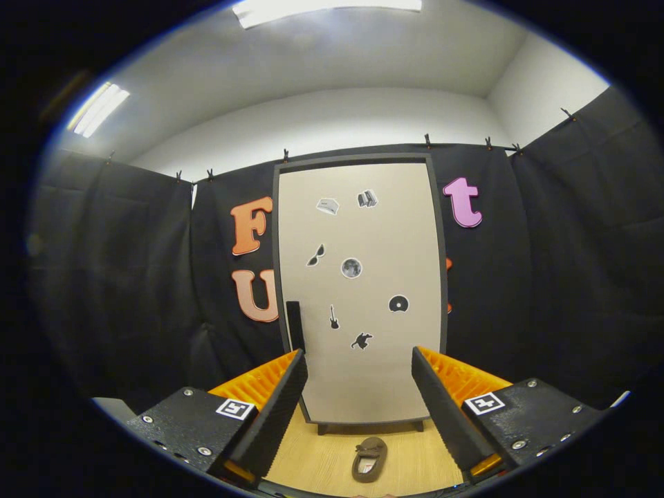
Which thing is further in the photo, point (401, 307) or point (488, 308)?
point (488, 308)

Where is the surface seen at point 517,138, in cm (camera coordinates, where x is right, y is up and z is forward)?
(150.7, 110.9, 117.7)

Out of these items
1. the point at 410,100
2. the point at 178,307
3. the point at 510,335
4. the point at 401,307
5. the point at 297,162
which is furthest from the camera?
the point at 410,100

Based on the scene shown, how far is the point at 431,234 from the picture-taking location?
431mm

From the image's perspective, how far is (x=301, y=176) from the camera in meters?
0.50

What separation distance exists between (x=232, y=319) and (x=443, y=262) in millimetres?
1116

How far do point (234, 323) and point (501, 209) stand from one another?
1584 mm

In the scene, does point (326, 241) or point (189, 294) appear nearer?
point (326, 241)

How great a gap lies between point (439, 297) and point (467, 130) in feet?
6.03

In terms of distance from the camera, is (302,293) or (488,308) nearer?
(302,293)

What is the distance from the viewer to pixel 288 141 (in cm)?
166.7

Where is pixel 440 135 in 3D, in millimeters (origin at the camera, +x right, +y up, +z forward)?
(835, 1063, 1440)

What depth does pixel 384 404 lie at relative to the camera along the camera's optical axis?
41.6 cm

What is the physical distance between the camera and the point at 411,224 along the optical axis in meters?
0.44

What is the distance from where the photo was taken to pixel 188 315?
1.02 metres

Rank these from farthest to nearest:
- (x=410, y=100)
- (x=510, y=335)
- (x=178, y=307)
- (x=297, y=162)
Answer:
(x=410, y=100), (x=178, y=307), (x=510, y=335), (x=297, y=162)

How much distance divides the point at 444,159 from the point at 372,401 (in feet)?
4.08

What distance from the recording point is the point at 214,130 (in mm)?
1892

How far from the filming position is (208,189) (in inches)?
49.96

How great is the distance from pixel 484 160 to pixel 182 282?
1.84 metres

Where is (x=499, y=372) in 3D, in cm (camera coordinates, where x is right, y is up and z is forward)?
(89.6, -77.3, 79.2)

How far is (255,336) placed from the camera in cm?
106.3

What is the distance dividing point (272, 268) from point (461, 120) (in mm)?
2000
